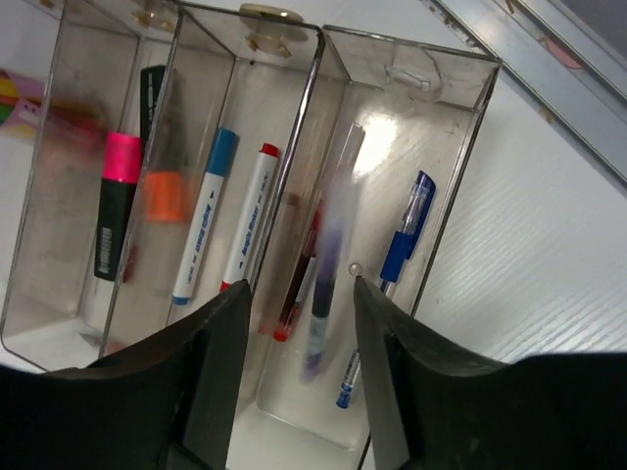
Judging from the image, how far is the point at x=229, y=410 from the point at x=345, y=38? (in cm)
~17.2 cm
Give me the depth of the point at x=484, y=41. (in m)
Close to 0.224 m.
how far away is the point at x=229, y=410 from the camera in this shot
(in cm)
Looks like 11.4 cm.
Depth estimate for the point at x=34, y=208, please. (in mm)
It's roughly 245 mm from the lens.
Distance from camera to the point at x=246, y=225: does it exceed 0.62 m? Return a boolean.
false
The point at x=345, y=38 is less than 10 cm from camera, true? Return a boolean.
false
